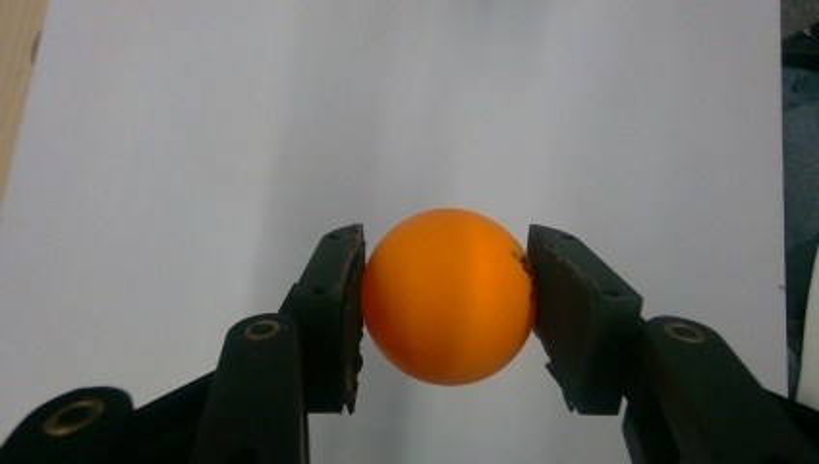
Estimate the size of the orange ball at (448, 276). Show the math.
Real span ≈ 3.4 cm
Edge pixels: (448, 209), (448, 383)
Span in pixels = 383 - 209 = 174 px
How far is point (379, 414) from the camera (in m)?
0.240
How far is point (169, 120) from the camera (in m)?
0.294
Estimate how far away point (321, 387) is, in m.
0.069
